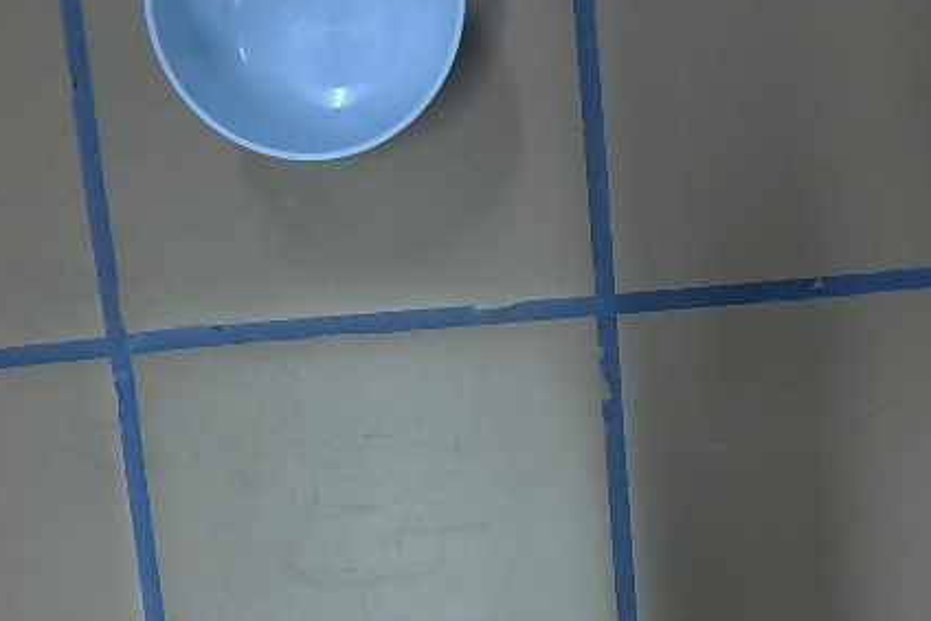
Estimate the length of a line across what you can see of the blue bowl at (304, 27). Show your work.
True size ≈ 13.1 cm
Edge pixels: (150, 34), (460, 34)
Apparent size = 460 - 150 = 310 px
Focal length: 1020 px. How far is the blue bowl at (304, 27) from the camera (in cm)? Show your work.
Distance = focal length * true size / apparent size = 1020 * 13.1 / 310 = 43.1 cm
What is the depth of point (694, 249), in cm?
49.0
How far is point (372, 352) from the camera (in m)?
0.50
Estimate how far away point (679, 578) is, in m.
0.51
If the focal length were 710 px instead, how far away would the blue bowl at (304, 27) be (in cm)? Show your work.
Distance = focal length * true size / apparent size = 710 * 13.1 / 310 = 30.0 cm
